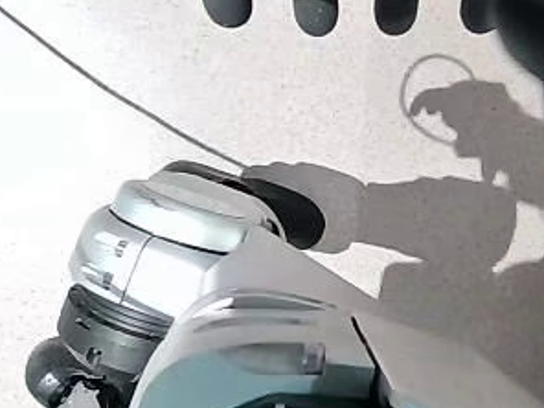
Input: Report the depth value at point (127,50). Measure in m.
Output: 0.640 m
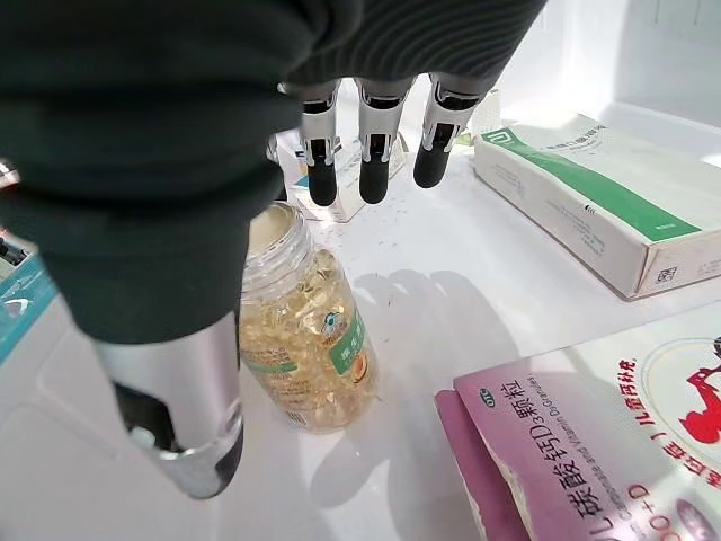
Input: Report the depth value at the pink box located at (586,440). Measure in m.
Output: 0.106 m
